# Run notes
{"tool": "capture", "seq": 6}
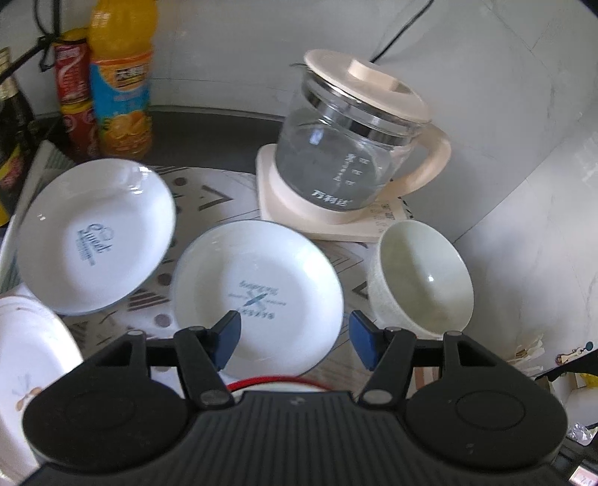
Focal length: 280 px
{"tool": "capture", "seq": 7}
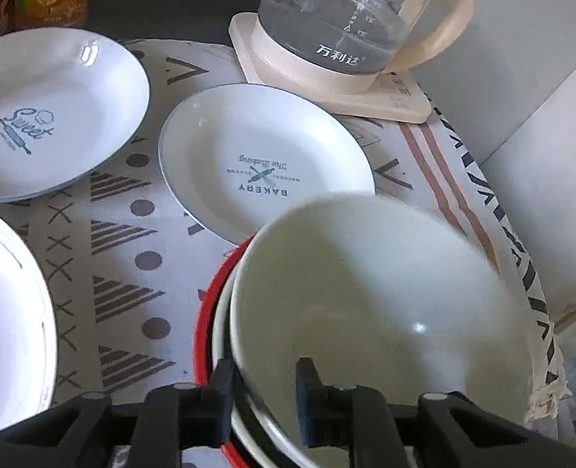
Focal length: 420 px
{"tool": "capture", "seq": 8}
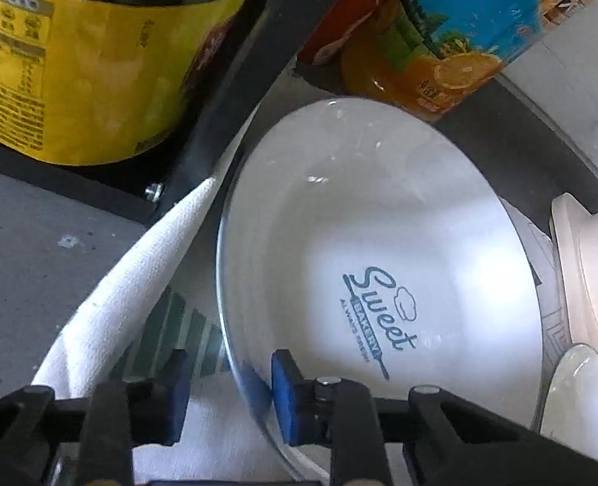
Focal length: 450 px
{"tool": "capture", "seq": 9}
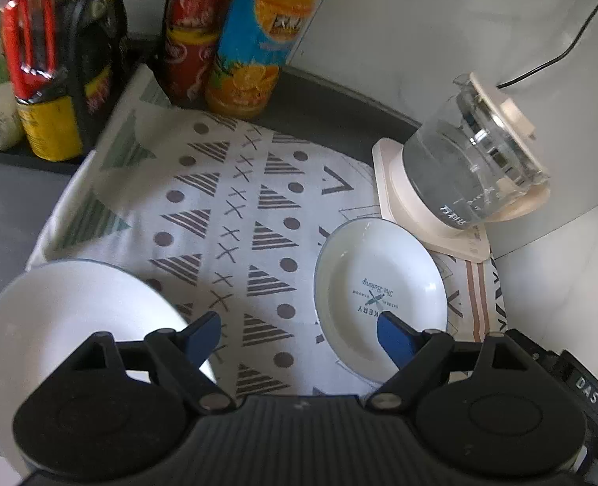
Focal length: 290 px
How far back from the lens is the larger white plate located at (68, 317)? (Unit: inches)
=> It's about 6.9 inches away.
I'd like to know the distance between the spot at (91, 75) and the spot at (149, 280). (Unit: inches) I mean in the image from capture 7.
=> ~8.0 inches
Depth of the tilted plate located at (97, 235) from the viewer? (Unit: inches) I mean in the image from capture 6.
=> Around 10.5 inches.
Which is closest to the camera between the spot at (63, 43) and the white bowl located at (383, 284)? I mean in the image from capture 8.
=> The spot at (63, 43) sits closer.
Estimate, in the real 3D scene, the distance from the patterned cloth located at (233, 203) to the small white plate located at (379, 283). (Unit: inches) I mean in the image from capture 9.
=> approx 6.9 inches
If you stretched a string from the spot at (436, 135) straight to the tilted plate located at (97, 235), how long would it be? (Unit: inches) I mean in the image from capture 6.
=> It comes to 16.4 inches.
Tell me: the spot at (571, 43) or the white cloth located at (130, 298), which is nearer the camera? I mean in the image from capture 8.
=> Should be the white cloth located at (130, 298).
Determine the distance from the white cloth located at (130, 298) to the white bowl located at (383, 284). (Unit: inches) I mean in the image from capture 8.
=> Best guess: 5.4 inches.
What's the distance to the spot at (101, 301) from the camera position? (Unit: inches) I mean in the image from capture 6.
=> That's 8.9 inches.
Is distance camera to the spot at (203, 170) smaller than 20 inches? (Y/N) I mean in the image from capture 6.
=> Y
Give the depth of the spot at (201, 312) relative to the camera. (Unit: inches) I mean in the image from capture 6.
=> About 10.3 inches from the camera.
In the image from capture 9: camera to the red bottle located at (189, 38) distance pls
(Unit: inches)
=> 9.5 inches from the camera.
